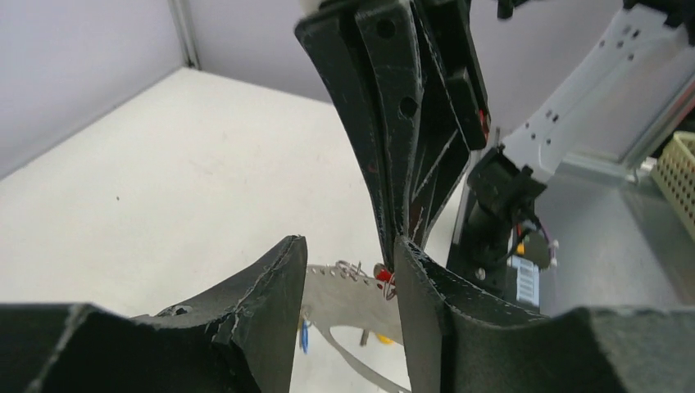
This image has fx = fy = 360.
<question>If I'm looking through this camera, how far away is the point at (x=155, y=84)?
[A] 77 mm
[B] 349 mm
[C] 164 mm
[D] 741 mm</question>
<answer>D</answer>
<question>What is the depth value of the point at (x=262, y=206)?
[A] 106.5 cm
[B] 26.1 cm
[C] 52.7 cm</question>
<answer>C</answer>
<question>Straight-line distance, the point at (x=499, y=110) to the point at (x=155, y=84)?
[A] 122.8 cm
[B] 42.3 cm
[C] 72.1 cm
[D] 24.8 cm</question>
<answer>C</answer>
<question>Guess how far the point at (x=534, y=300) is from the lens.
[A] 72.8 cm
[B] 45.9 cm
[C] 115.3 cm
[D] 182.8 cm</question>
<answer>B</answer>
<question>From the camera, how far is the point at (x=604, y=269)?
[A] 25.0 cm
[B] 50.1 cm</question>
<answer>B</answer>
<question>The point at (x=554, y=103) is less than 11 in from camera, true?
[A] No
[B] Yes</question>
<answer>A</answer>
